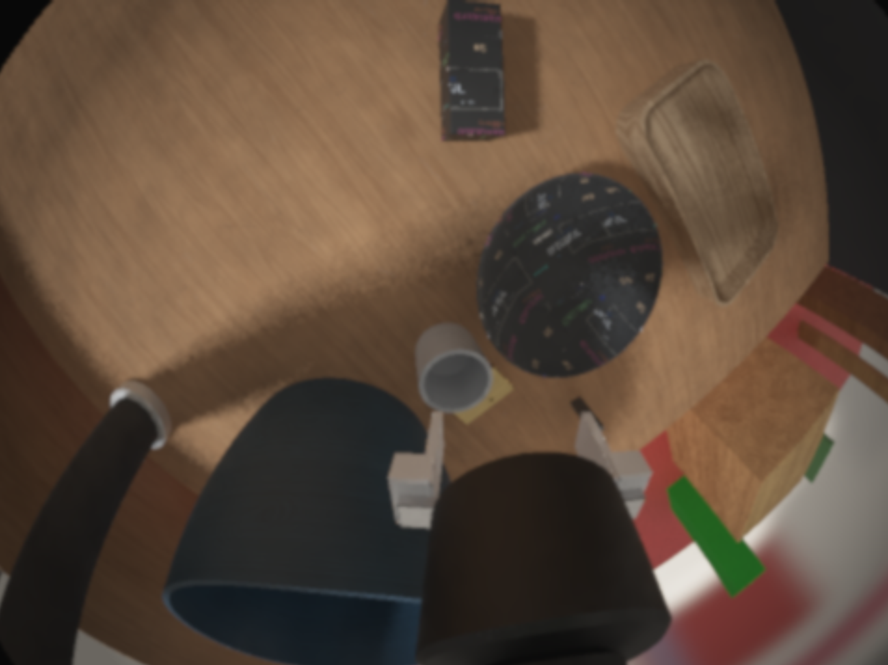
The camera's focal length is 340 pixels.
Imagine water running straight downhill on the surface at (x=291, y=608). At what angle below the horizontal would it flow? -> Around 87°
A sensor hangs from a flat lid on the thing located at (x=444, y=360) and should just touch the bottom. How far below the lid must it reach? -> Around 5.3 cm
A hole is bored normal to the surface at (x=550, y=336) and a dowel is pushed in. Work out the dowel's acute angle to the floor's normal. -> Around 46°
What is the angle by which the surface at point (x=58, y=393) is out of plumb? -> Around 0°
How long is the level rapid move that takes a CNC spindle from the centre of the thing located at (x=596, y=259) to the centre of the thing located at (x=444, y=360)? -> Around 12.9 cm
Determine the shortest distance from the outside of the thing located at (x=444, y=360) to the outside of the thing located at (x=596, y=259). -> Around 1.3 cm
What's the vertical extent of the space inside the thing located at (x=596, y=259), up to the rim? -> Around 5.5 cm
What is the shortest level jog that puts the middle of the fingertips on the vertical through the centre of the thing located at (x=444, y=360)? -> Around 4.5 cm
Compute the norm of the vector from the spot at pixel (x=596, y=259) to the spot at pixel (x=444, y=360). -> Around 17.7 cm
